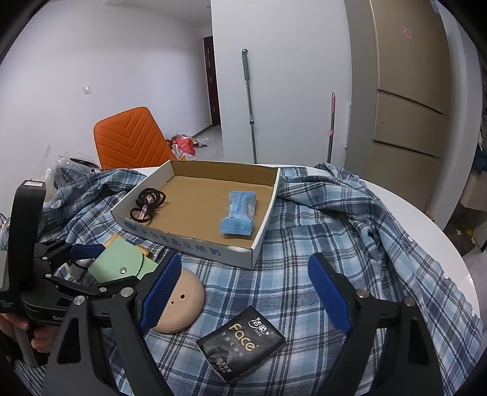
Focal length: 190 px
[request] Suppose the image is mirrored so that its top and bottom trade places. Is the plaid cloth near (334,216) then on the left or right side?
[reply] Right.
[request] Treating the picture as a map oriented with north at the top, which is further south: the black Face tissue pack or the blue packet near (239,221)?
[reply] The black Face tissue pack.
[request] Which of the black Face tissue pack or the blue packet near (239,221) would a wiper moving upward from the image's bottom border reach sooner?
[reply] The black Face tissue pack.
